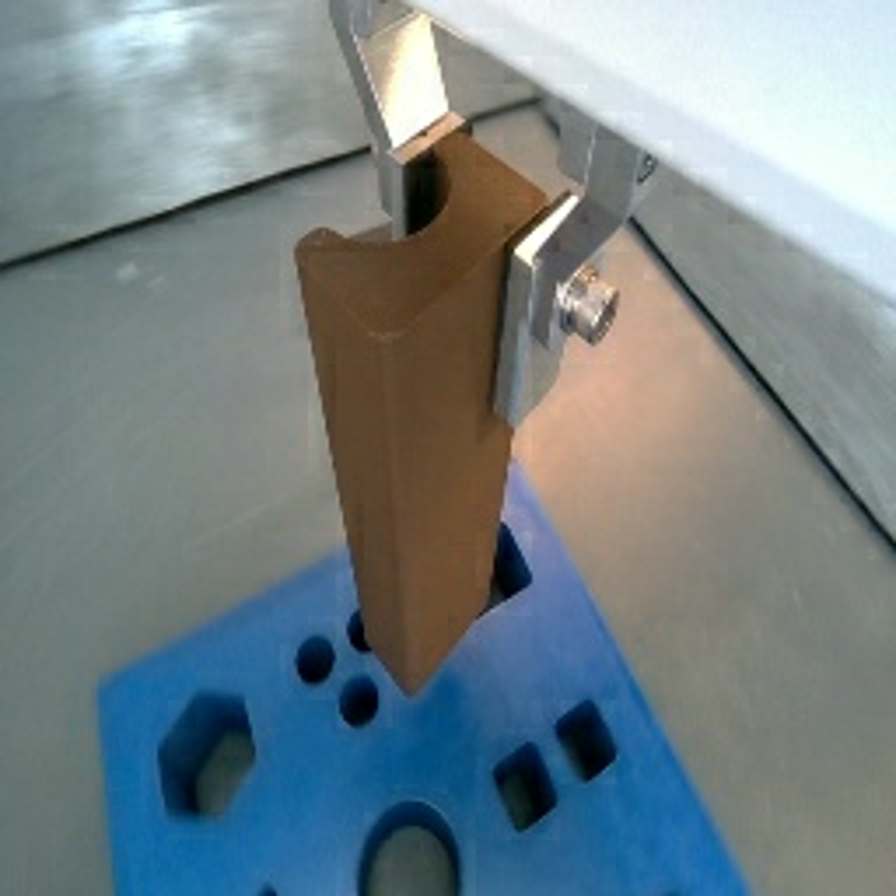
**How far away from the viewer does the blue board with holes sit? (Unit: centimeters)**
24.3 centimetres

